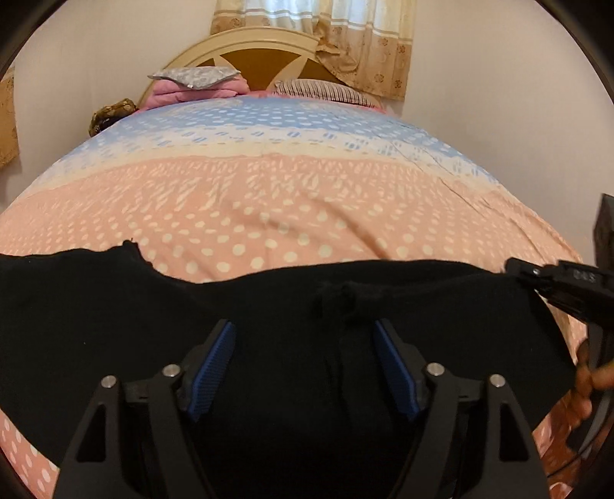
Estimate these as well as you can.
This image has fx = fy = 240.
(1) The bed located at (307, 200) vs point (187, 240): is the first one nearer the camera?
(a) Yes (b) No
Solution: (b)
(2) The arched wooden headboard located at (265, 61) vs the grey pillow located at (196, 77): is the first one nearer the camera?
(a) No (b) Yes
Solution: (a)
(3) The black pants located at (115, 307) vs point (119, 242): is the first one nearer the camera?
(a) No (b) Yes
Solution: (b)
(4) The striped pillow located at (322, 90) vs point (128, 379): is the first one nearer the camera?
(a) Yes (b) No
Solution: (b)
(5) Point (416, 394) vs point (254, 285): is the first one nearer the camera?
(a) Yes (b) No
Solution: (a)
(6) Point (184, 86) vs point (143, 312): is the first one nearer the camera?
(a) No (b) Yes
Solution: (a)
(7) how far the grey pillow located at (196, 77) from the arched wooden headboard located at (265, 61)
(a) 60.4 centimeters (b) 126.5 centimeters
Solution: (a)
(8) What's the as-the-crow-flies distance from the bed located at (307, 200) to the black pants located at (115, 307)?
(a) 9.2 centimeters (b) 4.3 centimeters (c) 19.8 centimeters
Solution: (c)
